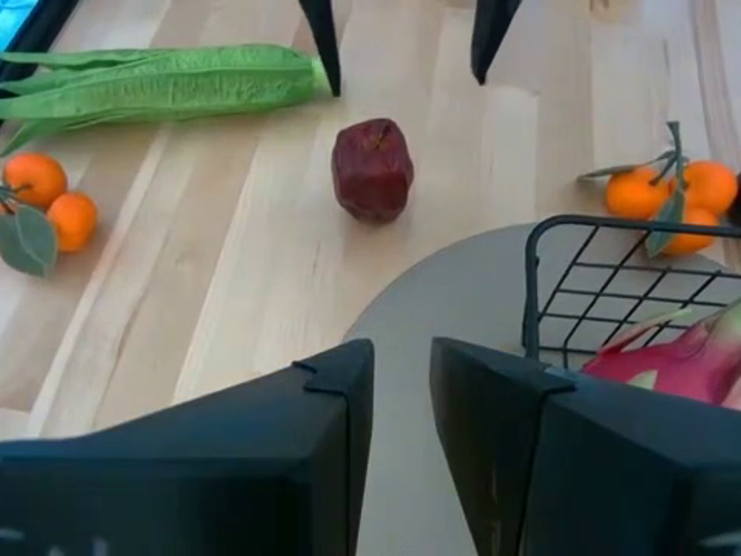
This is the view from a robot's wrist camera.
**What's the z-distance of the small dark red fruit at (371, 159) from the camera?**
13.0 inches

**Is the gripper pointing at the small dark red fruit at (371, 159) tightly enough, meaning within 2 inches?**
Yes

